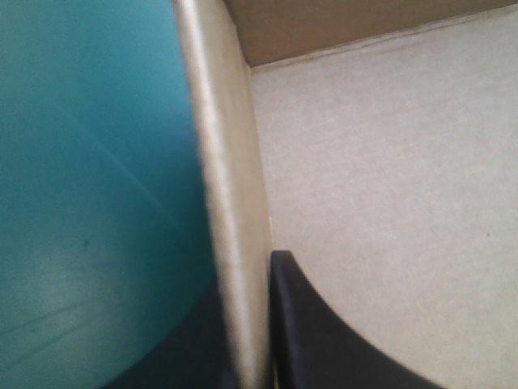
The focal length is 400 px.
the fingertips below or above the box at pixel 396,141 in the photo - Below.
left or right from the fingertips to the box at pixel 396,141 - Right.
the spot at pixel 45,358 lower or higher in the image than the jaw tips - Lower.
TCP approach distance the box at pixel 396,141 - 2 inches.
